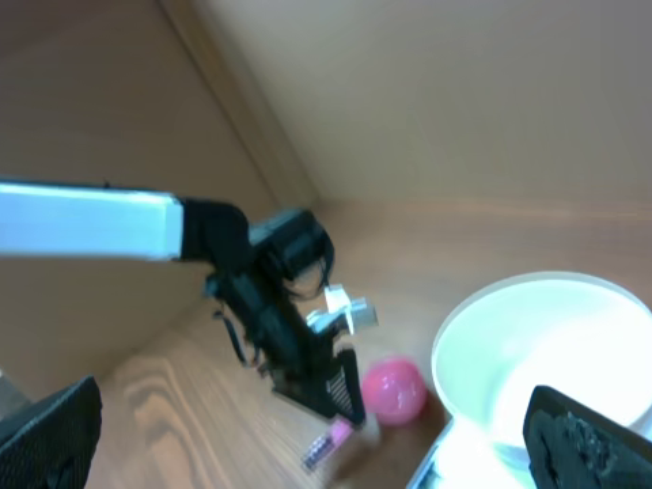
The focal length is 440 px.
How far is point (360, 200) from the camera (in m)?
1.025
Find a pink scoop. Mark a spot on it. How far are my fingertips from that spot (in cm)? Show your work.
Where the fingertips would meet: pixel (313, 405), depth ≈ 9.5 cm
Pink scoop: pixel (393, 385), depth ≈ 46.8 cm
Ahead = object depth − fingertip depth = 46.8 − 9.5 = 37.3 cm
Right of the fingertips ≈ 8.4 cm
Down from the fingertips ≈ 11.6 cm
Distance = √(ahead² + right² + down²) = √(37.3² + 8.4² + 11.6²) = 40.0 cm
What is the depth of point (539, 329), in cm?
41.5
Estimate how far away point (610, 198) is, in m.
0.597
